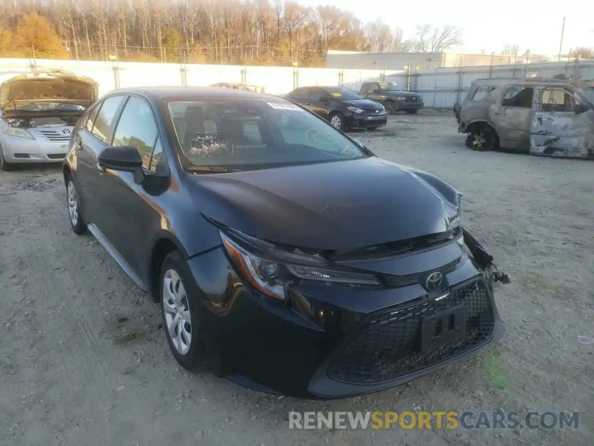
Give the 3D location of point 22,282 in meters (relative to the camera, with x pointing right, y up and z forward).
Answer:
(-2.27, -0.49, 4.00)

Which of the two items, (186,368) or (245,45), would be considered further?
(245,45)

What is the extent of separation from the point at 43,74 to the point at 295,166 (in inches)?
305

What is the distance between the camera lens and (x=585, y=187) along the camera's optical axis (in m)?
7.65

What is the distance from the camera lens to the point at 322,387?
221cm

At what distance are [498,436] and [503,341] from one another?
920mm

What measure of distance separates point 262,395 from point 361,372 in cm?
67

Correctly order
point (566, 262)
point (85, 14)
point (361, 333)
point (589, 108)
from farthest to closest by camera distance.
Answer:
point (85, 14)
point (589, 108)
point (566, 262)
point (361, 333)

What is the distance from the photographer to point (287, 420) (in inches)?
96.7

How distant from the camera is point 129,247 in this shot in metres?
3.39

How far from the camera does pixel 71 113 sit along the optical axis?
28.6ft

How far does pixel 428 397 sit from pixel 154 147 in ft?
7.40

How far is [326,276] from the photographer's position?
222cm

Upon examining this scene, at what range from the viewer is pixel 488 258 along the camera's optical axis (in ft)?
9.96

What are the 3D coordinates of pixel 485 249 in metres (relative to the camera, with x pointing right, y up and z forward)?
(1.87, -0.26, 4.80)

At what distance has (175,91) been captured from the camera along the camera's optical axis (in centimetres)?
368

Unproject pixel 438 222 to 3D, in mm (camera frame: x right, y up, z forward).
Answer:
(759, 4, 2590)

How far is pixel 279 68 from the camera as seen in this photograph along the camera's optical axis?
28250 millimetres

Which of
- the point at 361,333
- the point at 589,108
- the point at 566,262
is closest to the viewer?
the point at 361,333

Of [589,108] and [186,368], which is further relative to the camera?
[589,108]

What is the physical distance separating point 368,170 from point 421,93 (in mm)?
26295

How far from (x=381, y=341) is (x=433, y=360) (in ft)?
1.24

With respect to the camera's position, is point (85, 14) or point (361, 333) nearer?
point (361, 333)
